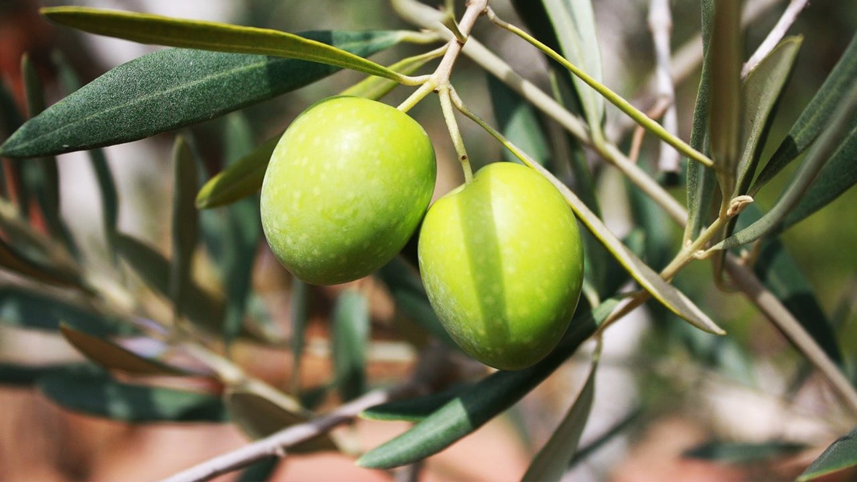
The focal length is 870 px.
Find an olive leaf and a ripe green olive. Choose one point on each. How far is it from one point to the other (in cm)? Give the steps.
Olive leaf: at (208, 38), depth: about 10.4 cm
Ripe green olive: at (502, 265), depth: about 10.8 cm
Difference in the image plane: about 4.4 cm
Depth difference = 10.8 - 10.4 = 0.4 cm
Total distance = sqrt(difference in the image plane^2 + depth difference^2) = sqrt(4.4^2 + 0.4^2) = 4.4 cm
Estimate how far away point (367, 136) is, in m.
0.108
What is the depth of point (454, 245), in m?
0.109
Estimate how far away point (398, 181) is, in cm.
11.0
